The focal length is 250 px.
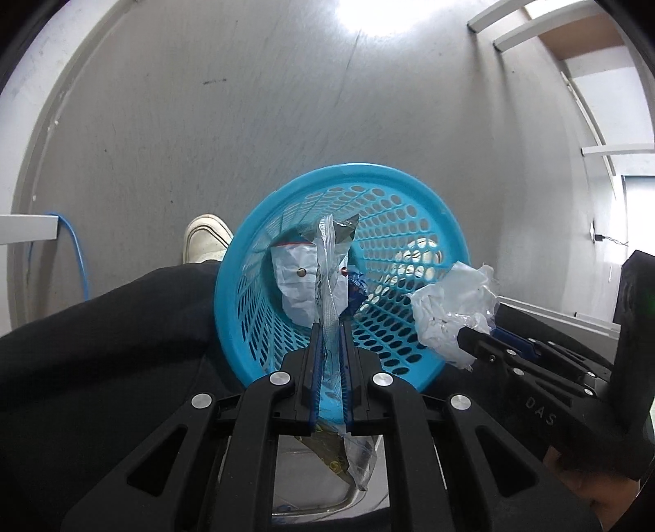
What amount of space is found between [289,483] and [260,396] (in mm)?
716

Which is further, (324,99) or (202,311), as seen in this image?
(324,99)

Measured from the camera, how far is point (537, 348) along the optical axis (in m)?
0.138

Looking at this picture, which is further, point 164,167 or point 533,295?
point 533,295

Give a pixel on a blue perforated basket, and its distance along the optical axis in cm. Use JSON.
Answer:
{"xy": [414, 192], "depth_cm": 23.1}

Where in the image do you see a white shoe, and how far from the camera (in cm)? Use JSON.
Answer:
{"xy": [204, 242], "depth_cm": 35.2}

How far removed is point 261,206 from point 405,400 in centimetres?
17.2

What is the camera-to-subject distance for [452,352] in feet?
0.557

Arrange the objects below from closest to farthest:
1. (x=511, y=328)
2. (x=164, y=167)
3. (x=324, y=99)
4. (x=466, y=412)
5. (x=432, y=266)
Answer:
(x=466, y=412)
(x=511, y=328)
(x=432, y=266)
(x=164, y=167)
(x=324, y=99)

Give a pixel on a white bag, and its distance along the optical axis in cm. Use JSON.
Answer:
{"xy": [293, 286], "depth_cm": 40.8}

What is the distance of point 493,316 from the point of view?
16.8 cm

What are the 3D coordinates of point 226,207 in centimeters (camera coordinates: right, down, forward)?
(-18.1, -11.2, 40.4)

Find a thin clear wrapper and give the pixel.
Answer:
(327, 262)

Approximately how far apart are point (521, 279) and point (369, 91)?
0.726 metres

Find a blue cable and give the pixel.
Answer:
(77, 254)

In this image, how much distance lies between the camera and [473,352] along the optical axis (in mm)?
149

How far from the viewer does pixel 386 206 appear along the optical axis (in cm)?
28.4

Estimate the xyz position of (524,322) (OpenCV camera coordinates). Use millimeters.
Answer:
(227, 59, 227)

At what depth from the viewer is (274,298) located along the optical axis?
0.438 metres

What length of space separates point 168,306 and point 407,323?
29.1cm

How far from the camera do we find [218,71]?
35.1 centimetres

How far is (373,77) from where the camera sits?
0.442 metres
